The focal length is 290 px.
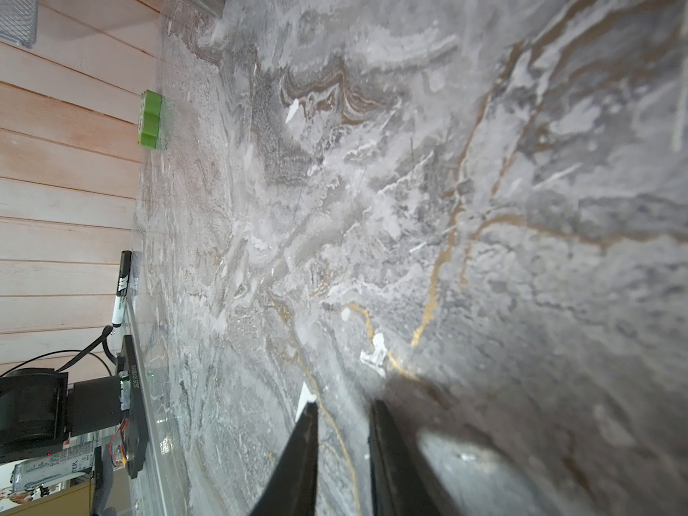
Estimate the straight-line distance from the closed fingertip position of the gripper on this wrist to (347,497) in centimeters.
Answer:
3.6

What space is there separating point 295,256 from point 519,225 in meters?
0.10

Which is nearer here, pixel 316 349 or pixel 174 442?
pixel 316 349

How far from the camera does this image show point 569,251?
6.3cm

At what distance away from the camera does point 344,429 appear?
0.364ft

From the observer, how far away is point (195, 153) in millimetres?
271

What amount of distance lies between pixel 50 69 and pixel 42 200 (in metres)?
0.21

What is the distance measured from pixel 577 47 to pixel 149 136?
49.6 centimetres

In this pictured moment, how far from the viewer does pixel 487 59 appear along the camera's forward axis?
77 mm

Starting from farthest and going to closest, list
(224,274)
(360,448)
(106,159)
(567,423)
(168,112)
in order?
(106,159)
(168,112)
(224,274)
(360,448)
(567,423)

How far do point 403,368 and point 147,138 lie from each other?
48.1 cm

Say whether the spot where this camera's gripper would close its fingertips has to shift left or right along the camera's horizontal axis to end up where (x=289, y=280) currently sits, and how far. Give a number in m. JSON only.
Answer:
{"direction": "left", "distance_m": 0.029}

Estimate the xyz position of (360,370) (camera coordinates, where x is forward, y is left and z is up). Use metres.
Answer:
(0.106, -0.006, -0.038)

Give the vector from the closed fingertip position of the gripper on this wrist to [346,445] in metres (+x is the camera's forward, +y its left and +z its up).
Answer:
(0.014, 0.001, -0.017)

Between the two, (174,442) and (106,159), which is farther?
(106,159)

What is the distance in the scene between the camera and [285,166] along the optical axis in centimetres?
15.2

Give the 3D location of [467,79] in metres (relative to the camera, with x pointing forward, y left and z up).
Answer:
(0.082, -0.035, 0.048)

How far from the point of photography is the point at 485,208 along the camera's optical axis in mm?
76

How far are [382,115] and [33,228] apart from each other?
2.368 feet

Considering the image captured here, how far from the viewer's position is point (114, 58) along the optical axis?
505mm

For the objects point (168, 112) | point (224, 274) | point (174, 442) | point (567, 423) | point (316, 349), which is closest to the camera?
point (567, 423)

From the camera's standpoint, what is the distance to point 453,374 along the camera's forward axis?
81 mm

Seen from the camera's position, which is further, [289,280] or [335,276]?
[289,280]

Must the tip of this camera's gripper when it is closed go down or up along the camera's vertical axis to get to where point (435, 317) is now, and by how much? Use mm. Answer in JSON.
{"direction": "up", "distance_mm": 33}

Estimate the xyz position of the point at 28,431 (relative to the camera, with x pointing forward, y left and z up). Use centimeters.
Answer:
(31.7, 34.1, -17.5)

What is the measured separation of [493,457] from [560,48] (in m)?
0.09

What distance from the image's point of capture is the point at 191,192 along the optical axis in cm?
27.2
